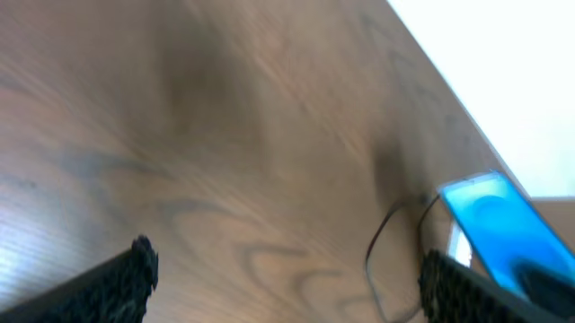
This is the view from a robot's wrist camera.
How far does the hand have to reach forward to get level with the phone @ (514,240)? (Unit: cm) Just the number.
Answer: 14.7
Say whether the arm needs to shift left or right to align with the phone @ (514,240).
Answer: right
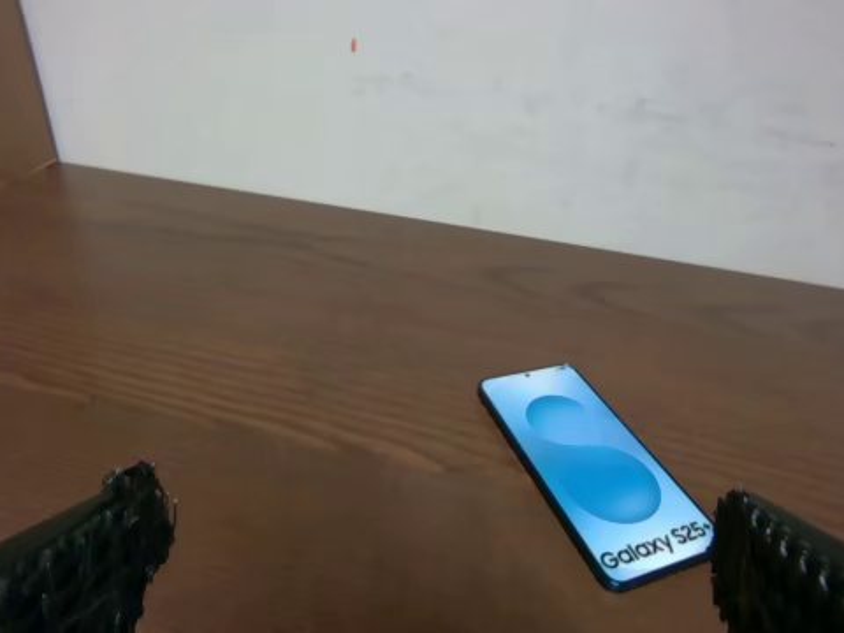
How far does the hand have to reach forward to get level with the phone @ (633,519)? (Unit: cm) Just the number.
Answer: 15.0
Say whether the arm needs to shift left or right to align with the phone @ (633,519).
Answer: right
